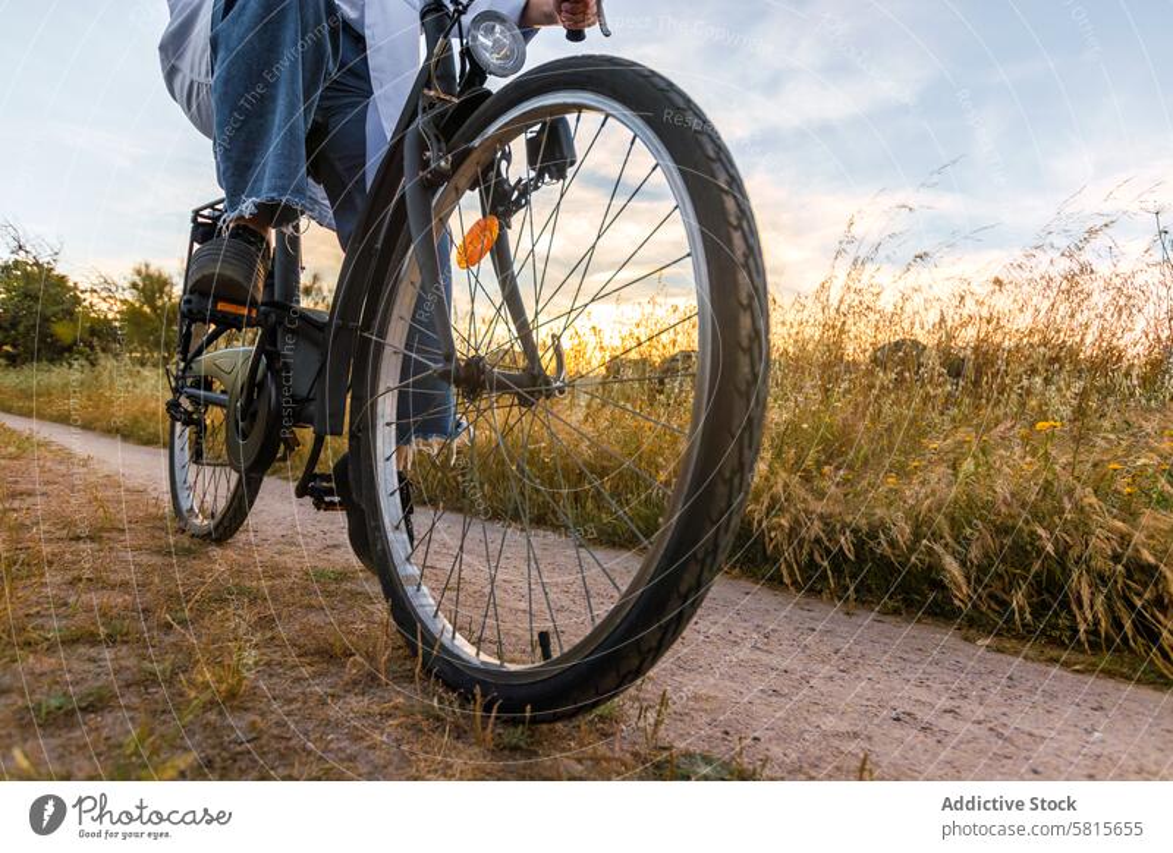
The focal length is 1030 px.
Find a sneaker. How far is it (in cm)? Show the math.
Position in the image: (230, 267)
Edge pixels: (188, 290), (267, 246)
Apparent size = sqrt((267 - 188)^2 + (290 - 246)^2) = 90 px
Actual size ≈ 15.0 cm
Distance from the camera = focal length * actual size / apparent size = 1030 * 15.0 / 90 = 171.7 cm
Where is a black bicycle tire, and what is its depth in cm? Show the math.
Position in the image: (714, 443)
Edge pixels: (574, 713), (685, 97)
Apparent size = sqrt((685 - 574)^2 + (713 - 97)^2) = 626 px
Actual size ≈ 62.5 cm
Distance from the camera = focal length * actual size / apparent size = 1030 * 62.5 / 626 = 102.8 cm
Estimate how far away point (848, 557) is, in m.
1.86
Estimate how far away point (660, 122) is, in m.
1.07
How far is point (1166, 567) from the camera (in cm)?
156.8
